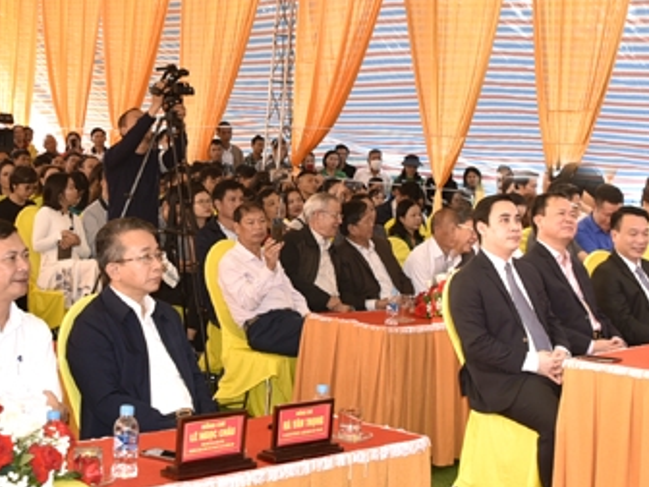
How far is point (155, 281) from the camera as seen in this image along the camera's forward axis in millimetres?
3581

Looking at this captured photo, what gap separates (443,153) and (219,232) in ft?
15.1

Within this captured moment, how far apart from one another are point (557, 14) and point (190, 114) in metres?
4.27

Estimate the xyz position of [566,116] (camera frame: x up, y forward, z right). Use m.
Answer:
(1.01, 10.26, 1.90)

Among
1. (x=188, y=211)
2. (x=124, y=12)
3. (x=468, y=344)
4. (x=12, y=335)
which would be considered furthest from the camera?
(x=124, y=12)

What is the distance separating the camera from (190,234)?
20.9 ft

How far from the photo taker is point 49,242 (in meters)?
6.96

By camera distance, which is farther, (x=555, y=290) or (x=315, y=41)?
(x=315, y=41)

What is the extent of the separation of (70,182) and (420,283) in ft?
7.03

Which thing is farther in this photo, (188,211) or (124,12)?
(124,12)

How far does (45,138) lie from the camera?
48.5 ft

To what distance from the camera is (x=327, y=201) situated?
257 inches

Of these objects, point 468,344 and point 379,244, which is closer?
point 468,344

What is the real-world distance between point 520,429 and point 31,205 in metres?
3.52

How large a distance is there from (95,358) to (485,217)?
6.36 feet

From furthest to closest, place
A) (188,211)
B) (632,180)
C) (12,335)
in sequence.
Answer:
(632,180) → (188,211) → (12,335)

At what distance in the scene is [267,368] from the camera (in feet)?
19.3

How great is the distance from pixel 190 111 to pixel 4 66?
3.75m

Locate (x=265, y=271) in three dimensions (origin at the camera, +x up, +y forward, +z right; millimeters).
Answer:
(-131, 5883, -279)

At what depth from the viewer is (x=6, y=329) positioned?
11.3 ft

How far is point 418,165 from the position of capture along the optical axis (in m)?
11.7

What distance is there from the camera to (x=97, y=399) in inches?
141

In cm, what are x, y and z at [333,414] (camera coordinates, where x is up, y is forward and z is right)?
(-43, 319, 2)
